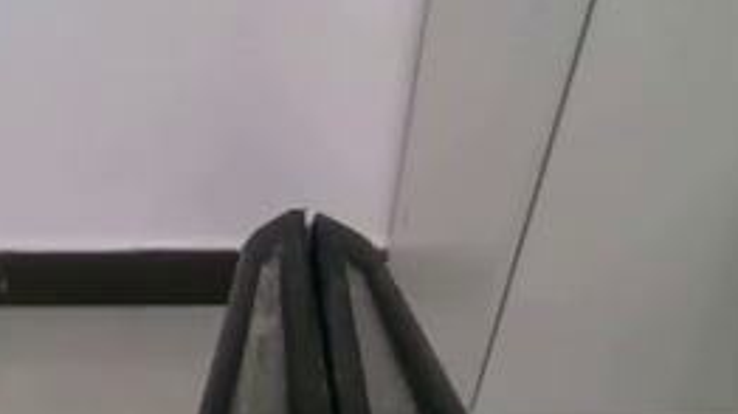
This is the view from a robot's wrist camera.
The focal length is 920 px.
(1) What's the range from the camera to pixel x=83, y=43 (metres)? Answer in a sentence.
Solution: The depth of pixel x=83, y=43 is 0.627 metres.
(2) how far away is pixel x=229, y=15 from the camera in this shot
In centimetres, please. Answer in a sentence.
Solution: The distance from the camera to pixel x=229, y=15 is 63.8 centimetres.
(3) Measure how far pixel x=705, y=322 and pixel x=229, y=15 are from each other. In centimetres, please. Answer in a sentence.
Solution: The estimated distance from pixel x=229, y=15 to pixel x=705, y=322 is 36.1 centimetres.
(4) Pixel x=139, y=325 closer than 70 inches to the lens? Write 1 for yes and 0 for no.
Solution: 1
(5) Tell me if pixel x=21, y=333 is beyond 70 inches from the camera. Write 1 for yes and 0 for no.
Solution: 0
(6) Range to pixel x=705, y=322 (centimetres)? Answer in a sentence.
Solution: Measured from the camera, pixel x=705, y=322 is 55.8 centimetres away.
